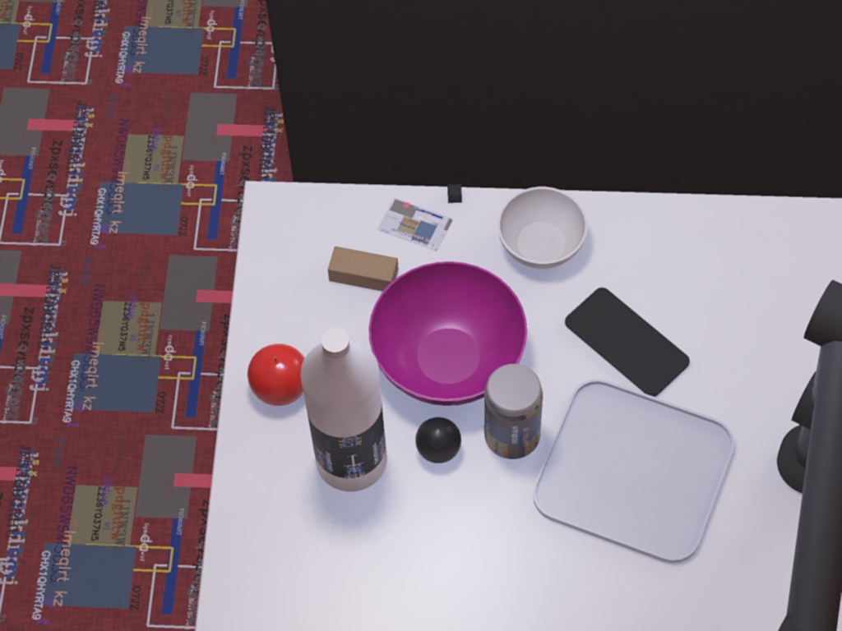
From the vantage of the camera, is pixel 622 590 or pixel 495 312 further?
pixel 495 312

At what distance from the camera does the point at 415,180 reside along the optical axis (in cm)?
320.8

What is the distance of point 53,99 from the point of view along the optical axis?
11.529 ft

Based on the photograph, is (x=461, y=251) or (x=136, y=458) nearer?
(x=461, y=251)

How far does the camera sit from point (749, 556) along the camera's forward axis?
2.311 meters

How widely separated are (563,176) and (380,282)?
0.776 meters

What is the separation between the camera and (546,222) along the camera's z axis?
2.536 metres

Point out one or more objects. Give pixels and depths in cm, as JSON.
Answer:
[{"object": "card", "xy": [415, 224], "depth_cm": 254.5}, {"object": "phone", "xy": [626, 342], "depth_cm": 244.5}]

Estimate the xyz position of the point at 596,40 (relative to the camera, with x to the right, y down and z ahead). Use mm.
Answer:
(258, -404, 2851)

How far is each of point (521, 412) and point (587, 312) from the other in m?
0.250

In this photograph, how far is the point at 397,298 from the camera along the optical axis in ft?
8.010

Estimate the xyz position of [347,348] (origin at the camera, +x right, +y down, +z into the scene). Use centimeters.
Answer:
(-8.0, 3.6, 211.6)

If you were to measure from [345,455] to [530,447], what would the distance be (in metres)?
0.238

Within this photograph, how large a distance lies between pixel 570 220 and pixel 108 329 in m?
1.059

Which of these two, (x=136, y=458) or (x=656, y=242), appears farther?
(x=136, y=458)

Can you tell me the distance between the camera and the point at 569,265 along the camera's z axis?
251.0 cm

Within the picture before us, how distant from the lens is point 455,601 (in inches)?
90.29

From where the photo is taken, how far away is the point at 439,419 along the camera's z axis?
2352mm
